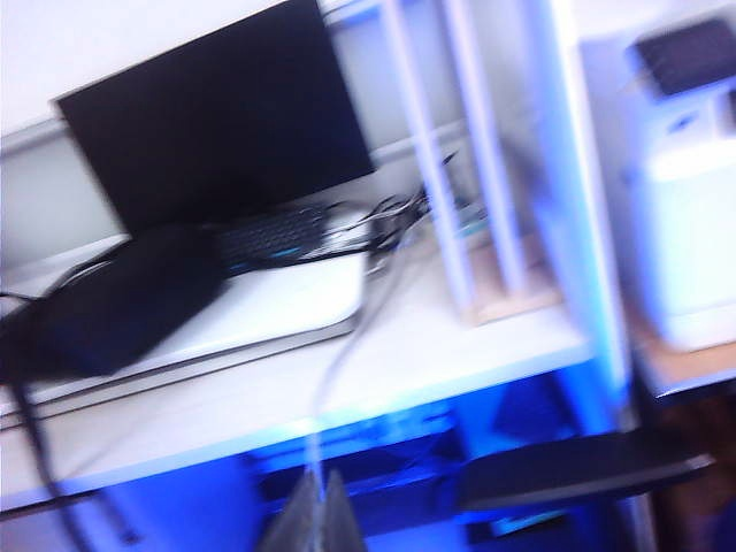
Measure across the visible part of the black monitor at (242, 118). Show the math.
True size: about 53.4 cm
Endpoints: (95, 173), (343, 81)
Size in the image = sqrt((343 - 95)^2 + (173 - 81)^2) = 265 px
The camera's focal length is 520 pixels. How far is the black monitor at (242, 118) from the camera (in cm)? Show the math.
Distance from the camera = focal length * true size / size in the image = 520 * 53.4 / 265 = 104.8 cm
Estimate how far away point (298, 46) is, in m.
0.931
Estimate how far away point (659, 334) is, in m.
0.616
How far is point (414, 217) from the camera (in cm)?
103.0
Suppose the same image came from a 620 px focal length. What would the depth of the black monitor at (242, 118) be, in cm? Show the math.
Distance from the camera = focal length * true size / size in the image = 620 * 53.4 / 265 = 124.9 cm
